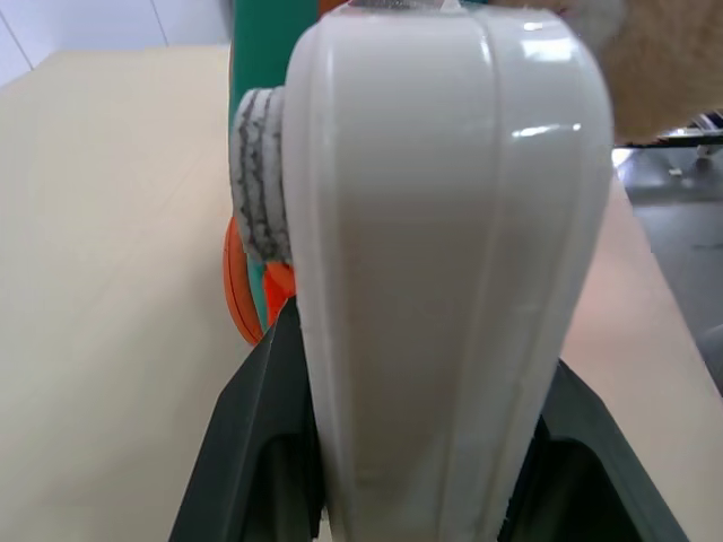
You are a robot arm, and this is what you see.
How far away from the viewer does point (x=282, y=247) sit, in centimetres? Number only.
6.5

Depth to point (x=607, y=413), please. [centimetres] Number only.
6.3

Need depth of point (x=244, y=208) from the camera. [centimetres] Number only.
6.4

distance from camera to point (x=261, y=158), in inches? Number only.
2.5

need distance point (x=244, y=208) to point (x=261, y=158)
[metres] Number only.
0.007

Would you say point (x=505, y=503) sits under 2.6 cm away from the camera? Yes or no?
No

